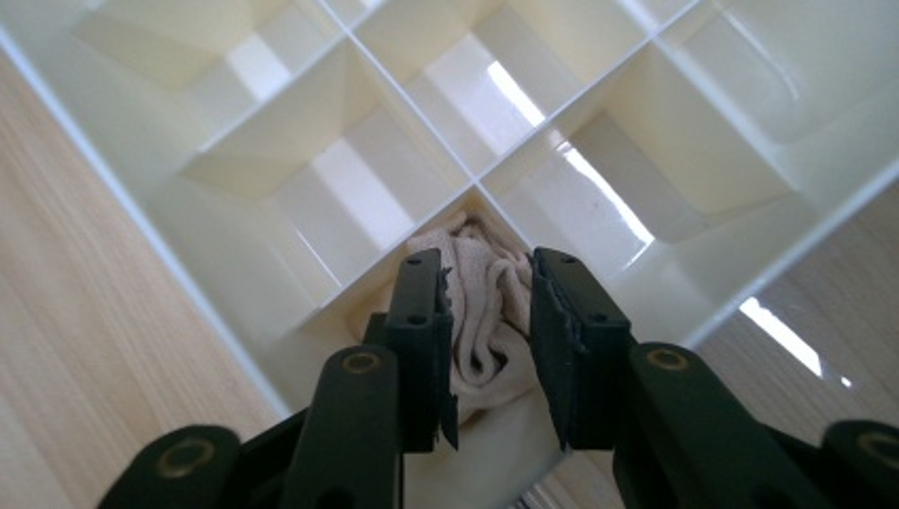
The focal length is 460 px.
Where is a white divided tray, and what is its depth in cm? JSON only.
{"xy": [662, 132], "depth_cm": 15.2}
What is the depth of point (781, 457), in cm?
4.9
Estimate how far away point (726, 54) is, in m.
0.170
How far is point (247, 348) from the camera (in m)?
0.098
